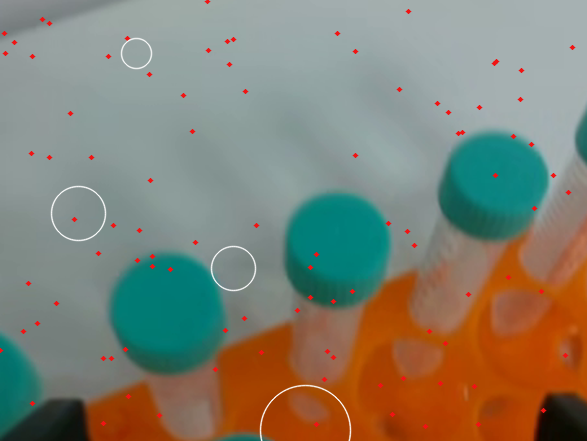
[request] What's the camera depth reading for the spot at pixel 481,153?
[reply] Somewhere near 6.5in.
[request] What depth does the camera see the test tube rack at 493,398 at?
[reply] 8.3in, roughly.
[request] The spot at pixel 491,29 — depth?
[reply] I'd estimate 14.3in.
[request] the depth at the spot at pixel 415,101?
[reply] Maybe 13.4in.
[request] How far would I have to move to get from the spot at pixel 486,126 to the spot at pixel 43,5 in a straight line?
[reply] About 7.9in.
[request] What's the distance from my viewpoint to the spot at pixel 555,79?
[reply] The depth is 13.8in.
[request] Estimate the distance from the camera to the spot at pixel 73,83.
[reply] 13.2in, roughly.
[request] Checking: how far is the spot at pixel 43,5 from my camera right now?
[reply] 13.9in, roughly.
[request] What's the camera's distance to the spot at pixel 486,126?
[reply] The depth is 13.2in.
